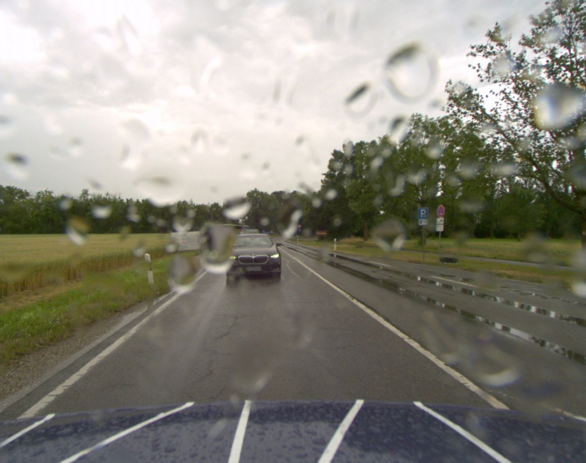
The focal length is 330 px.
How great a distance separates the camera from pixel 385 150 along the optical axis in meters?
34.1

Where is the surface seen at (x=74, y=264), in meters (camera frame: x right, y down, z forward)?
(-8.69, 1.28, 12.02)

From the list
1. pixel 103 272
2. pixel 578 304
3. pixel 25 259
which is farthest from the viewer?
pixel 103 272

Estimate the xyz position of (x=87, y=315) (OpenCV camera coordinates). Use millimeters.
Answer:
(-3801, 1544, 5587)

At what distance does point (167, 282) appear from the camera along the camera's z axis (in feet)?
32.1

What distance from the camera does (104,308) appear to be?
6323 mm

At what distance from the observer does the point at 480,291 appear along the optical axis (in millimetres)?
10266

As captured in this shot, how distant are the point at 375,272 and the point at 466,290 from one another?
411 cm

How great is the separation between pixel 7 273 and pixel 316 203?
171ft

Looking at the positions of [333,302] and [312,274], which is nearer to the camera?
[333,302]

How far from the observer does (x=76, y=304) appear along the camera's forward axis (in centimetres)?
704

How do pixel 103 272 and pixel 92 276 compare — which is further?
pixel 103 272

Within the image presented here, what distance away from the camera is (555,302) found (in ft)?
29.4

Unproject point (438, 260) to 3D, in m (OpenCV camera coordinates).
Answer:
(8.54, 1.73, 21.29)

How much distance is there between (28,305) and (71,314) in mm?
3282

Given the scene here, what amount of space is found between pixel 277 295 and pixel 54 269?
28.7 ft

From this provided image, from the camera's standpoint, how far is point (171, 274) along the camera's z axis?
37.8ft

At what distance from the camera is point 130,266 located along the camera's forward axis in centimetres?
1713

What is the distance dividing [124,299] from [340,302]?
195 inches

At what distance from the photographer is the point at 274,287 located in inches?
378

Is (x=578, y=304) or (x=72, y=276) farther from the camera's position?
(x=72, y=276)

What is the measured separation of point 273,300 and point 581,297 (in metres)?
8.33

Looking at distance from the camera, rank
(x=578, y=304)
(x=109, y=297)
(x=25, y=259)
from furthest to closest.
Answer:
(x=25, y=259) > (x=578, y=304) > (x=109, y=297)
